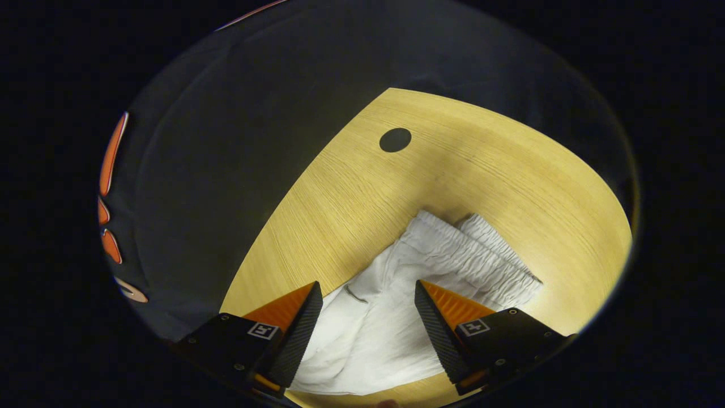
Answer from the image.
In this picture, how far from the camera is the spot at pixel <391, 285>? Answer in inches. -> around 7.5 inches
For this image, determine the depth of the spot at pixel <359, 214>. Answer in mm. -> around 266 millimeters
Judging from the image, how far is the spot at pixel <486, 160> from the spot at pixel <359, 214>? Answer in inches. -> around 7.9 inches
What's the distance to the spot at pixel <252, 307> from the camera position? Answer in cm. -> around 34.3 centimeters
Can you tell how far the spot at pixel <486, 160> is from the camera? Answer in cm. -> around 19.2 centimeters
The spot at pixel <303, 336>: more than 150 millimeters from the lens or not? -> no
